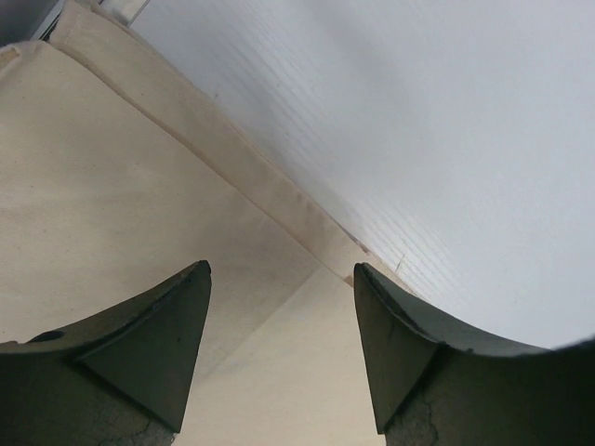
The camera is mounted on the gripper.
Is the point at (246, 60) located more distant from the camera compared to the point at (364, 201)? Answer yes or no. no
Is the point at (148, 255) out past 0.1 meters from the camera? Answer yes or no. yes
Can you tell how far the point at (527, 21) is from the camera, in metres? 0.188
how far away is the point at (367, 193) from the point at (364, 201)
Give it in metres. 0.004
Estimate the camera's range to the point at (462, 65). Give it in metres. 0.190
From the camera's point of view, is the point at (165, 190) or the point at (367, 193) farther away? point at (367, 193)
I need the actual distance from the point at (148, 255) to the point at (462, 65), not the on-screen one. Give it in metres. 0.192
